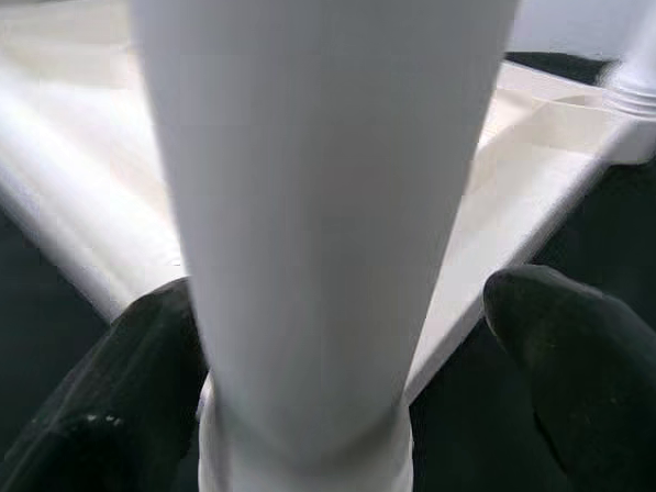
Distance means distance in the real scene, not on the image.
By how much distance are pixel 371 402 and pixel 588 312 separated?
0.122 feet

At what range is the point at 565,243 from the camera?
0.204m

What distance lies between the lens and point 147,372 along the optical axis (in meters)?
0.060

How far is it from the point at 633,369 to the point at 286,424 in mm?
50

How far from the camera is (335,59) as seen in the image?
3.9cm

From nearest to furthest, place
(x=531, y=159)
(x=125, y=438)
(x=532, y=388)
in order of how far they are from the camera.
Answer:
1. (x=125, y=438)
2. (x=532, y=388)
3. (x=531, y=159)

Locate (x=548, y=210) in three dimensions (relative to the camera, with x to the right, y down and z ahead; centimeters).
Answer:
(11.1, -1.8, 22.3)

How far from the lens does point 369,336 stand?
0.058 meters

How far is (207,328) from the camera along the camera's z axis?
0.067 meters

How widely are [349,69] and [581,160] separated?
266 mm

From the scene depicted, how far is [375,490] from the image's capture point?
3.12 inches

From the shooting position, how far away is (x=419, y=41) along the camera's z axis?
38mm

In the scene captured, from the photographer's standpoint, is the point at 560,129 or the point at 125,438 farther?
the point at 560,129

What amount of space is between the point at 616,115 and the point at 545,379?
9.80 inches

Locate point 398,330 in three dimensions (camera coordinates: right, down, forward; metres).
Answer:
(0.010, 0.012, 0.063)

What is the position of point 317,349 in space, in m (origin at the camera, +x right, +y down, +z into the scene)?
(-0.001, 0.013, 0.057)

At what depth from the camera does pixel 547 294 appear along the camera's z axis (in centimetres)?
7.7

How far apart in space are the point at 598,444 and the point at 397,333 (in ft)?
0.107

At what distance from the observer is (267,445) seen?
0.230ft

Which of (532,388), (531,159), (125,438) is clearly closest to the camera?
(125,438)

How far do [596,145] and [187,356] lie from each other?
0.275 metres

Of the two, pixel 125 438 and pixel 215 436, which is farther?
pixel 215 436
